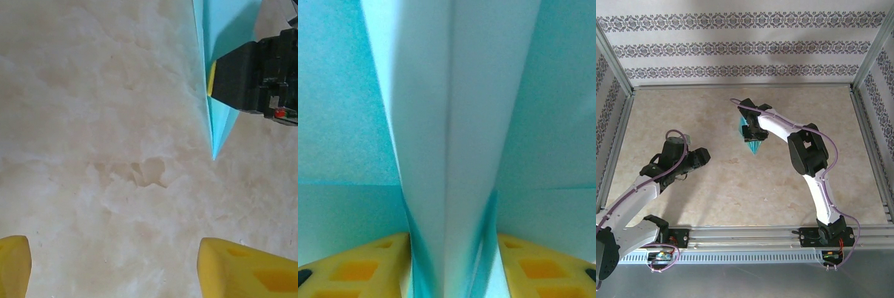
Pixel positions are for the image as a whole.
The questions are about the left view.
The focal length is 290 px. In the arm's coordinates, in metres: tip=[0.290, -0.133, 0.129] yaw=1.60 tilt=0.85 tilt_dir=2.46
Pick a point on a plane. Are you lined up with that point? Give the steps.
Plane: pixel (225, 10)
Going straight down, the gripper lands at: (5, 220)
Error right in the image: about 0.204 m
Error up in the image: about 0.209 m
Image right, in the arm's axes = (cos(yaw), sin(yaw)) = (cos(1.60), sin(1.60)) = (-0.029, 1.000)
Image up, in the arm's axes = (-sin(yaw), cos(yaw)) = (-1.000, -0.029)
Move = error right * image right + error up * image up = 0.204 * (-0.029, 1.000) + 0.209 * (-1.000, -0.029) = (-0.215, 0.198) m
Target = tip + move = (0.290, -0.133) + (-0.215, 0.198) = (0.075, 0.065) m
Length of the move = sqrt((-0.215)^2 + 0.198^2) = 0.292 m
Lined up (within 0.02 m)? 0.292 >= 0.02, so no
